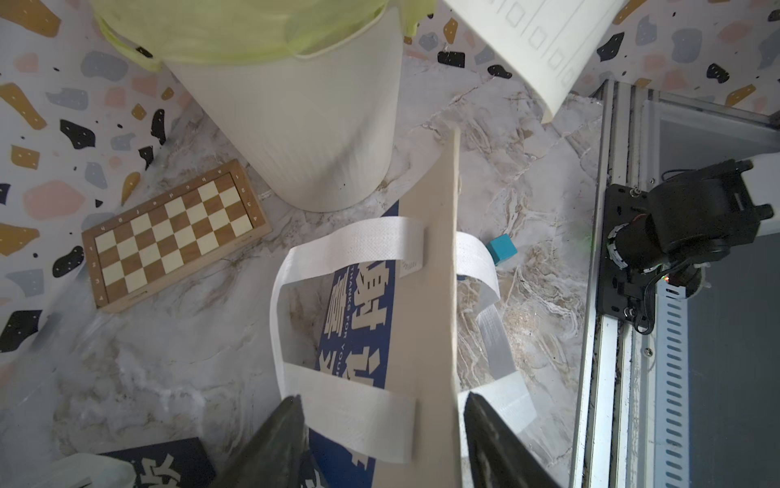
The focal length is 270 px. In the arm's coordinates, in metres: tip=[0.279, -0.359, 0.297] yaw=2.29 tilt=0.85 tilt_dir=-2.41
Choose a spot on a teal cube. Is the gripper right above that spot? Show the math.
Teal cube: pixel (502, 249)
Going straight down, the gripper lands at: (387, 398)
Error right in the picture ≈ 0.157 m
Error up in the picture ≈ 0.155 m
Picture right, in the arm's axes = (cos(yaw), sin(yaw)) = (cos(2.29), sin(2.29)) = (-0.659, 0.752)
Picture up, in the arm's axes = (-sin(yaw), cos(yaw)) = (-0.752, -0.659)
Move = error right × picture right + error up × picture up = 0.157 × (-0.659, 0.752) + 0.155 × (-0.752, -0.659) = (-0.220, 0.016) m
New position = tip + move = (0.279, -0.359) + (-0.220, 0.016) = (0.059, -0.343) m
Distance to move = √((-0.220)² + 0.016²) = 0.221 m
Lined up (within 0.02 m)? 0.221 ≥ 0.02, so no
